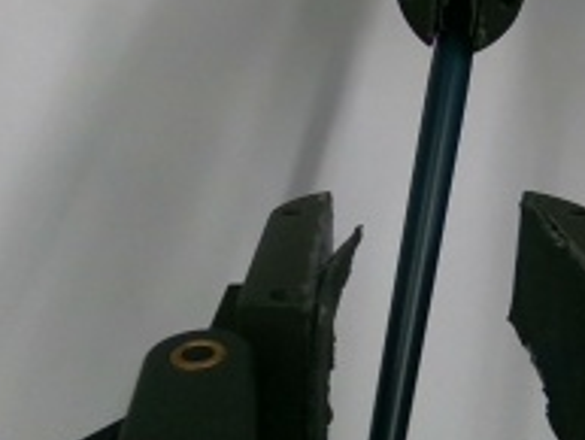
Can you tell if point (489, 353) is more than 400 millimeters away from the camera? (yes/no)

No

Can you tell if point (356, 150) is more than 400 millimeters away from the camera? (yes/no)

No

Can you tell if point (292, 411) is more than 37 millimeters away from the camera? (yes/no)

Yes

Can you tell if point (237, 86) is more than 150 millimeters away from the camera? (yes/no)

Yes

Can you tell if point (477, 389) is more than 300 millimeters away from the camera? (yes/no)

No

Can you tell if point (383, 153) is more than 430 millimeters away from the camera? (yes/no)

No

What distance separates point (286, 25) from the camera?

254 millimeters

